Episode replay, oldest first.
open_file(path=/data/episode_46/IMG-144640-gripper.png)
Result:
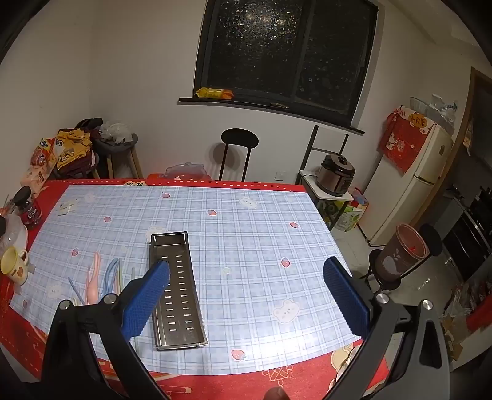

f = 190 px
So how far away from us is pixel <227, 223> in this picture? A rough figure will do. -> ~58 centimetres
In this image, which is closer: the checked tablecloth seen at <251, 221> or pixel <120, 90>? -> the checked tablecloth seen at <251, 221>
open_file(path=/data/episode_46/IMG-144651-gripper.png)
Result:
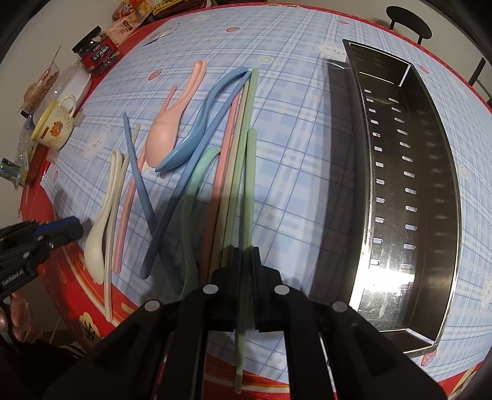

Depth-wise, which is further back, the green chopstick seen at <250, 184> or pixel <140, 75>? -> pixel <140, 75>
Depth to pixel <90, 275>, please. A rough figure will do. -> ~15 centimetres
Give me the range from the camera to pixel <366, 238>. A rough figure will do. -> ~8 centimetres
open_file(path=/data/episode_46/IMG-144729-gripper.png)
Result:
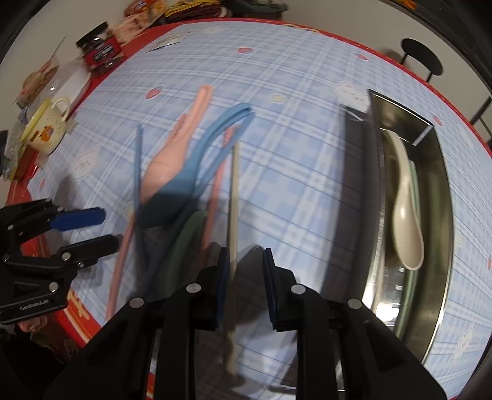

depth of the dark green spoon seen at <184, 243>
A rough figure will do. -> ~14 centimetres
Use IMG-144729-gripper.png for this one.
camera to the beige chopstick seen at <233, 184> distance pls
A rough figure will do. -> ~15 centimetres
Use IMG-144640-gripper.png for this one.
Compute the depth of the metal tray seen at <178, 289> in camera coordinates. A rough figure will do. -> ~39 centimetres
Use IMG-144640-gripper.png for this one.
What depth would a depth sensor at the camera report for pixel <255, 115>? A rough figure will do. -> ~127 centimetres
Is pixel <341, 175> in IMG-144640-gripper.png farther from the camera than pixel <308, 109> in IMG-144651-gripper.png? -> yes
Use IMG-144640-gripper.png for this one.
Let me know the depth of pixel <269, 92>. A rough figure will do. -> ~127 centimetres
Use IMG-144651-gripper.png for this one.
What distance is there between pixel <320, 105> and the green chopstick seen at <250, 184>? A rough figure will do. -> ~11 centimetres
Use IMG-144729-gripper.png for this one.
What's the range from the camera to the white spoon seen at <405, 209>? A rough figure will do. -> ~12 centimetres
